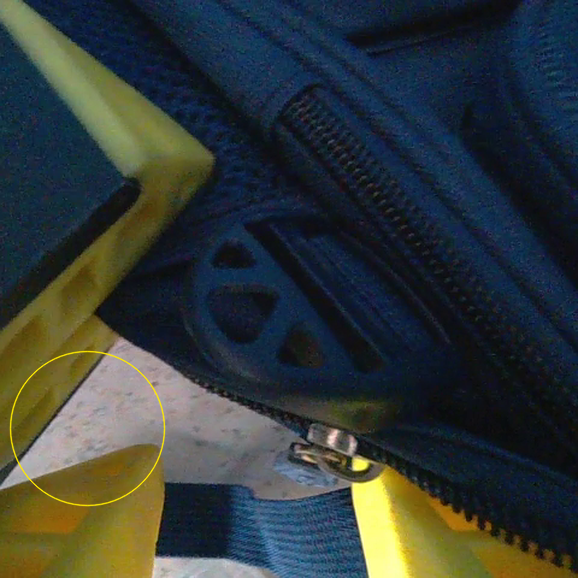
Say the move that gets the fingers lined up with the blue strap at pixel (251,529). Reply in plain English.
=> Move 0.2 centimetres left and 5.5 centimetres down to align with the blue strap at pixel (251,529).
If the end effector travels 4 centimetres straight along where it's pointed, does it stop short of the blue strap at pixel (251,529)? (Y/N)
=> N.
